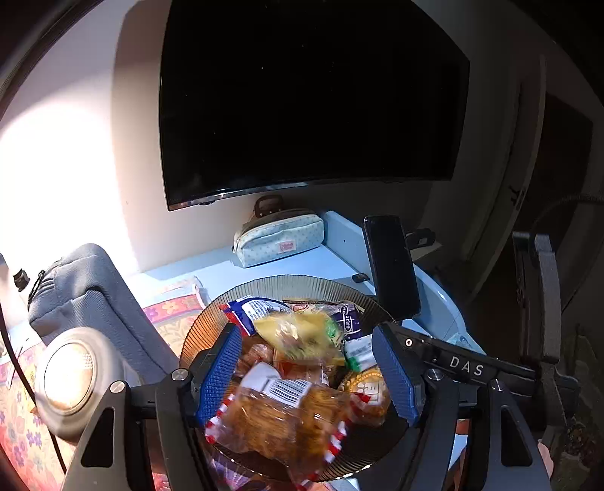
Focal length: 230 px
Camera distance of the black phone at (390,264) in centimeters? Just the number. 32.2
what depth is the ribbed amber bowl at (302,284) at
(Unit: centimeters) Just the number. 34.0
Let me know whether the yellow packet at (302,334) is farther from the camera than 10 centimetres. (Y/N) Y
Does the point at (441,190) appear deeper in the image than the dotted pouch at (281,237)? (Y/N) Y
